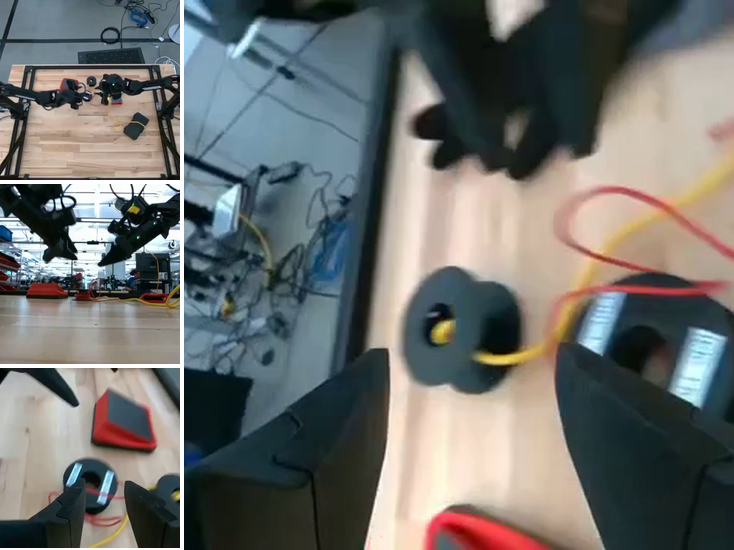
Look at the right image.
> Say whether the plain black reel located at 463,330 is less than 0.21m from the pincer tips.
yep
